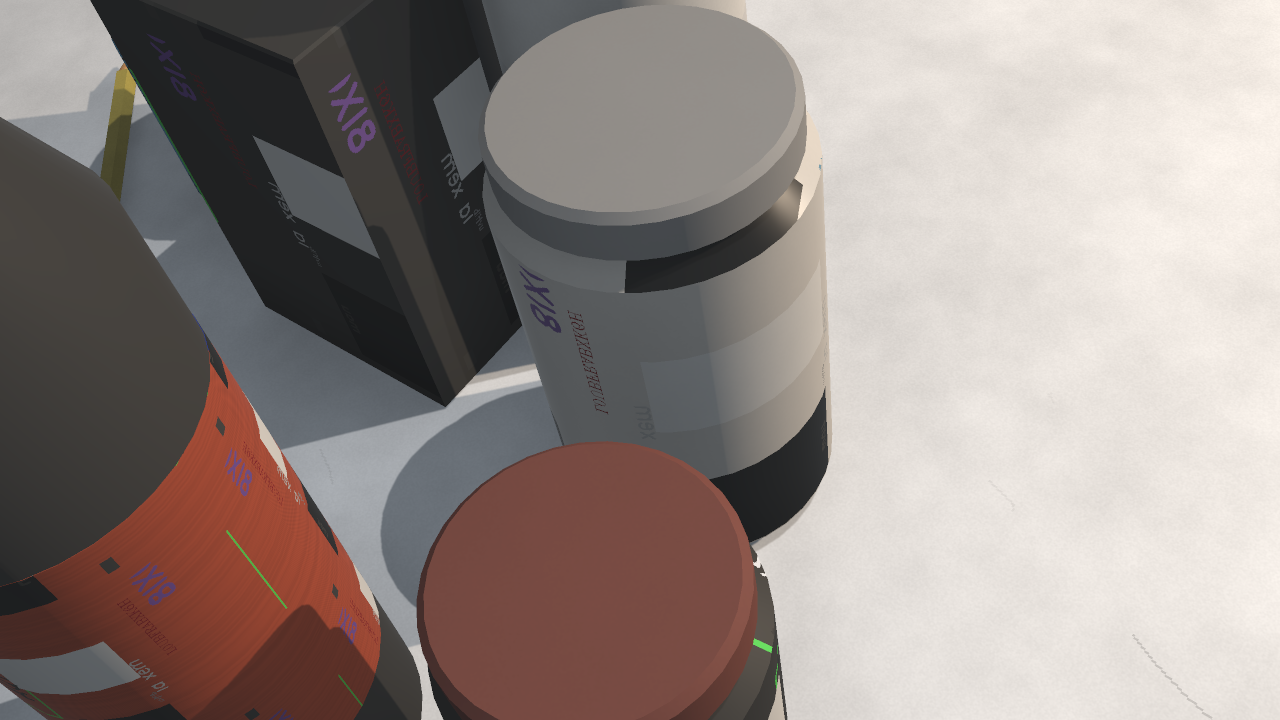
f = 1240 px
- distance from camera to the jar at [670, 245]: 270 mm.
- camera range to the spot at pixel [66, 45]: 595 mm.
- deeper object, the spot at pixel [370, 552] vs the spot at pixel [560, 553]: The spot at pixel [370, 552].
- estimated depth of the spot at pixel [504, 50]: 355 mm.
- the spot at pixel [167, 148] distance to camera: 534 mm.
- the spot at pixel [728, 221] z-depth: 271 mm.
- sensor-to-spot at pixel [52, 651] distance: 237 mm.
